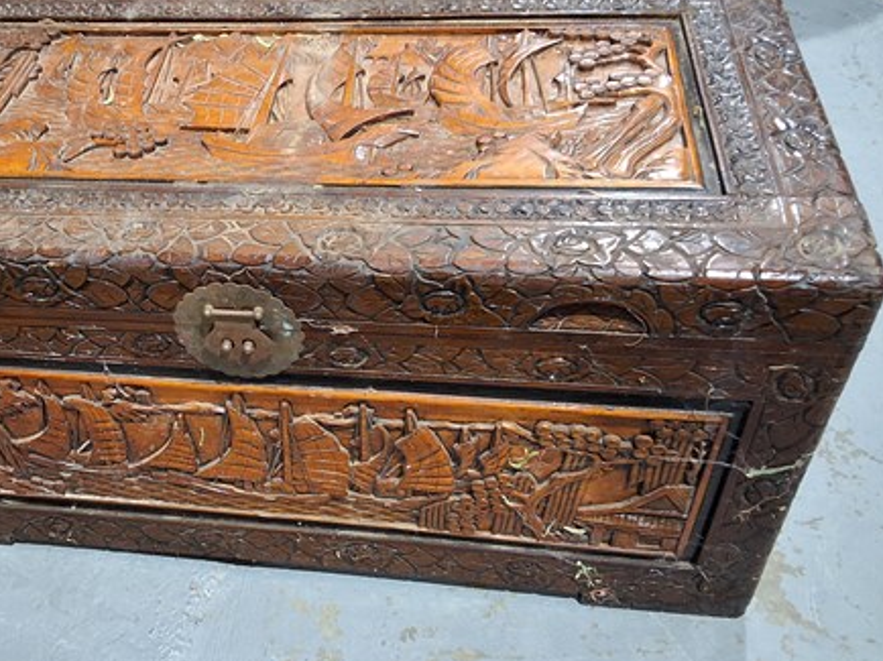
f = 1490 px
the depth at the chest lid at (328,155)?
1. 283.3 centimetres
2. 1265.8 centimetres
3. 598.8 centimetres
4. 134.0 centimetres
4.
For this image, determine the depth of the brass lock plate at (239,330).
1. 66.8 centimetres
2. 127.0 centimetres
2.
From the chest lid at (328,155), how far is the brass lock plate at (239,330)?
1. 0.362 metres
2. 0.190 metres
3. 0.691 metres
2.
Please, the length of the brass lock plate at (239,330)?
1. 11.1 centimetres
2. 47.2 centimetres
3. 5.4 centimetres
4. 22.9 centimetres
1.
